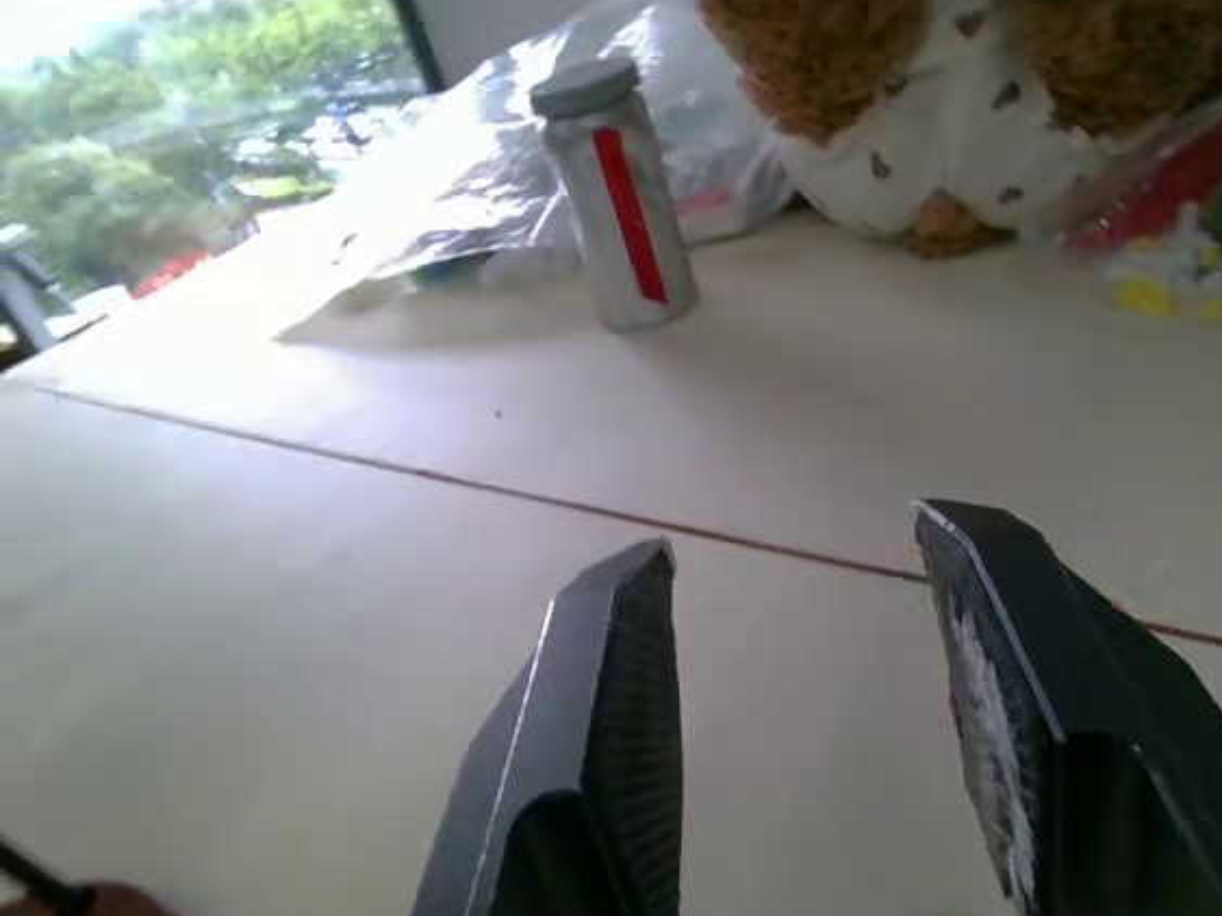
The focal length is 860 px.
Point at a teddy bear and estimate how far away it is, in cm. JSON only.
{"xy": [938, 116], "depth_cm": 33.1}
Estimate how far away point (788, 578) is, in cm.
23.8
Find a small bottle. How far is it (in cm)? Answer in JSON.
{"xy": [600, 133], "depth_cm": 36.9}
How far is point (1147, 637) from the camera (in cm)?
7.0
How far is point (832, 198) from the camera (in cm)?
38.1
